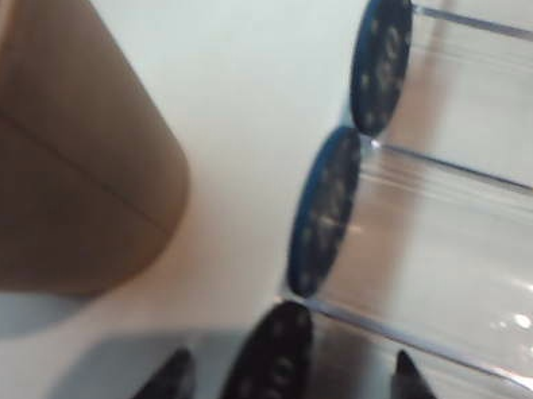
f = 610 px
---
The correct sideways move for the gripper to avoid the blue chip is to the left.
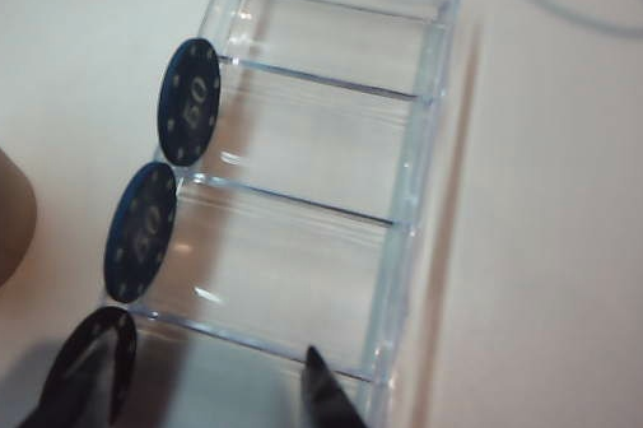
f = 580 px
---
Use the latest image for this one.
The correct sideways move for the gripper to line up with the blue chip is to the left.
